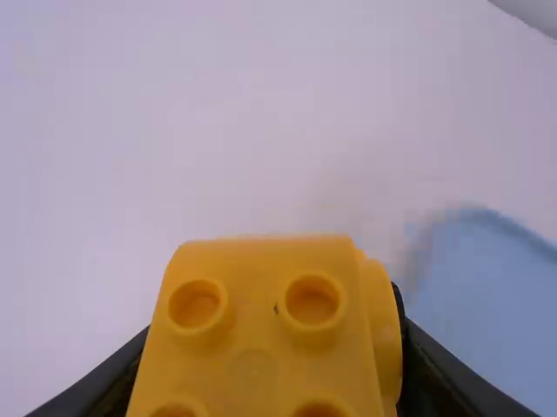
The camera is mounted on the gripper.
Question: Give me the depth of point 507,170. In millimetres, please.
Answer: 229

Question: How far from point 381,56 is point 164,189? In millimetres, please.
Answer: 172

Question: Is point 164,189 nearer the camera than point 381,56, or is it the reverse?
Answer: point 164,189

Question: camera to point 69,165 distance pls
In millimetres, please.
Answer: 184

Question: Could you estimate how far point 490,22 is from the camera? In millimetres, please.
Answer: 262

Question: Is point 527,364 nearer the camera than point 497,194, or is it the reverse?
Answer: point 527,364

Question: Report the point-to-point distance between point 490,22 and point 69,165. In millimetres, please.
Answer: 314

